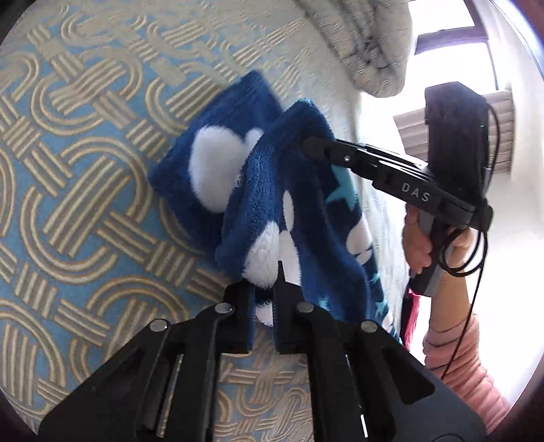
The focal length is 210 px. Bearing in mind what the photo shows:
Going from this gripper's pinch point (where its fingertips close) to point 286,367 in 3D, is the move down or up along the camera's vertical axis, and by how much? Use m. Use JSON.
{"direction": "down", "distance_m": 0.100}

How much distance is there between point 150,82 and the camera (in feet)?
0.358

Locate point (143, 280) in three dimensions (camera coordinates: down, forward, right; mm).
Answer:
(34, 98, -65)

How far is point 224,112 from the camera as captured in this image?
5.44 inches

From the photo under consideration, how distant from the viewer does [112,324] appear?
0.259ft

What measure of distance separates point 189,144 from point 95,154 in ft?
0.191

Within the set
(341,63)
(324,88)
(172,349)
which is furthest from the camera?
(341,63)

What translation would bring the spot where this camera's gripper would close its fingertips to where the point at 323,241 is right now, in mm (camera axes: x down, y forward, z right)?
(-13, 52, 54)

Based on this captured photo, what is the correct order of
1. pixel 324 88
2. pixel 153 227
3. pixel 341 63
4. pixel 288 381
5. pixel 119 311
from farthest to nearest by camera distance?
pixel 341 63, pixel 324 88, pixel 288 381, pixel 153 227, pixel 119 311

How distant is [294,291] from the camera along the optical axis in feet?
0.302

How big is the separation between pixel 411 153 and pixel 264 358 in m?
2.978

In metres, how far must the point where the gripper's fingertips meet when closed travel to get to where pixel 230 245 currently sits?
0.045

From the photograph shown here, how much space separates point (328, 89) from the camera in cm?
33.1

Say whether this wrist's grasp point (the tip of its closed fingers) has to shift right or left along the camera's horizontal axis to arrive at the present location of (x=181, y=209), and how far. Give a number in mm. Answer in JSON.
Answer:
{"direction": "left", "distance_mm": 47}

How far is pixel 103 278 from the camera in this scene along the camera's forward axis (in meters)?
0.082

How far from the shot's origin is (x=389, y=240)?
44.4 centimetres

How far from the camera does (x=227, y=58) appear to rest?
0.164 m

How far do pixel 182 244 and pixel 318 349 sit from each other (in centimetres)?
9.5

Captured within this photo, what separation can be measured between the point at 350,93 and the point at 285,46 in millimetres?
263

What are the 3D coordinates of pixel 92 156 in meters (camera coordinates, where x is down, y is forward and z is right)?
(-0.033, 0.084, -0.094)

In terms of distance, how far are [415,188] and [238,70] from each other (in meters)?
0.191

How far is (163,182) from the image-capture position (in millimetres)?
109

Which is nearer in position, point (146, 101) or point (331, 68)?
point (146, 101)

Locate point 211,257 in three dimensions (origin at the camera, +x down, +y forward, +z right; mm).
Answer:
(26, 130, -33)

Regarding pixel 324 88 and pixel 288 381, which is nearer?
pixel 288 381

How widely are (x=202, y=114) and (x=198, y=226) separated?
0.263 ft

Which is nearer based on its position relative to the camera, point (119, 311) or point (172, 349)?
point (172, 349)
